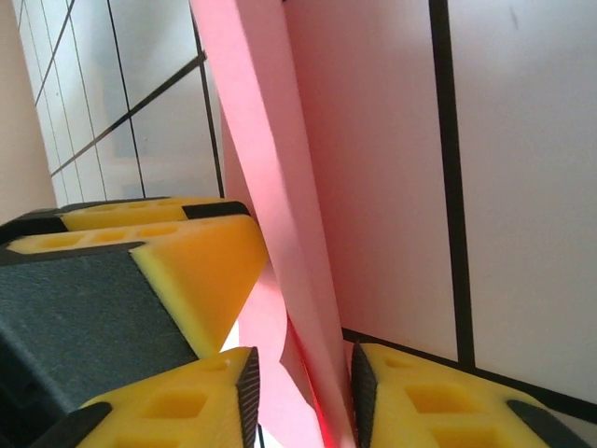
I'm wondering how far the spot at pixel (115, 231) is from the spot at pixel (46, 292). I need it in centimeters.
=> 2.5 centimeters.
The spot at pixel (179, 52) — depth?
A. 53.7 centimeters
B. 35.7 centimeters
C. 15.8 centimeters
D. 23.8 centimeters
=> C
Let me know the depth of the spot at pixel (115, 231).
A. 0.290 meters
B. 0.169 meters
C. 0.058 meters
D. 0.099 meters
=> D
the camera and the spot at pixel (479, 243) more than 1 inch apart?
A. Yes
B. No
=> A
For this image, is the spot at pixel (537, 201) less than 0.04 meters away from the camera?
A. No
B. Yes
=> A
